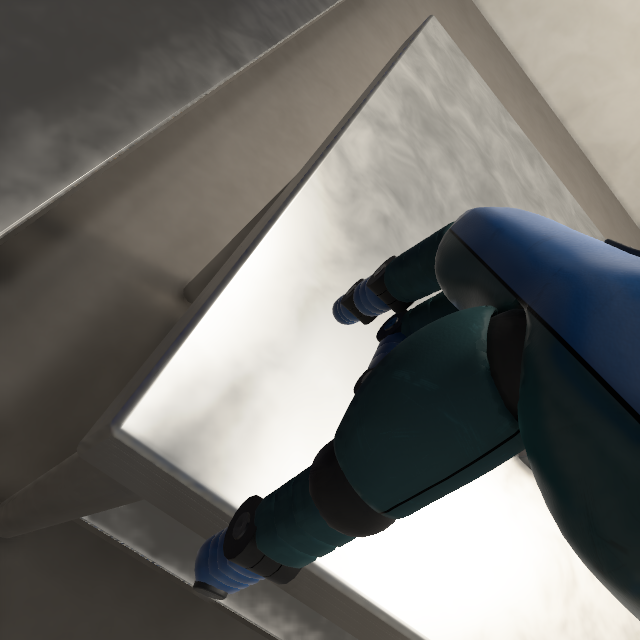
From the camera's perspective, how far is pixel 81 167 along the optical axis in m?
0.584

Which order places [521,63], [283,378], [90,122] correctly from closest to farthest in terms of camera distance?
[283,378] < [90,122] < [521,63]

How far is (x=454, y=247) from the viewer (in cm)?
11.7

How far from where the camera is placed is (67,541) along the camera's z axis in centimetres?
82.6

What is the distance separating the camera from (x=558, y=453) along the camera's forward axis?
66mm

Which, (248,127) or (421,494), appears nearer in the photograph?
(421,494)

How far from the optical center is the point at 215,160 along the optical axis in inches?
55.37

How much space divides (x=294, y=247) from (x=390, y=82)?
280mm

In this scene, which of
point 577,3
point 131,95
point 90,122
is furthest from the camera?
point 577,3

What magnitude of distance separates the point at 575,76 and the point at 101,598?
5122mm

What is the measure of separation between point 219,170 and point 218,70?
59.2 cm

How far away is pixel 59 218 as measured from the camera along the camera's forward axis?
103.7 cm

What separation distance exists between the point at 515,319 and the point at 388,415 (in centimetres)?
2.9

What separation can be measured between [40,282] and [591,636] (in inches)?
40.91

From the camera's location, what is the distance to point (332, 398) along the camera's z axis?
264mm

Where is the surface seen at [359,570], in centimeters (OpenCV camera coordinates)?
(2.0, 12.5, 23.2)

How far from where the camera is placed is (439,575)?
0.264 m

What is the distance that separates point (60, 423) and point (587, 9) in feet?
16.147

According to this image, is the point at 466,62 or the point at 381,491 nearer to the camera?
the point at 381,491

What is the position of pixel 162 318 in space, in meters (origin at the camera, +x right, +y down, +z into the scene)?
(-0.373, -0.004, 1.103)

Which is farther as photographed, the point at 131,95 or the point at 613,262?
the point at 131,95

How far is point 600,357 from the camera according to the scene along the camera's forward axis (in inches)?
2.46

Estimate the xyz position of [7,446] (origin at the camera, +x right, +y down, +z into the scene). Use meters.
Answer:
(-0.552, 0.223, 0.823)
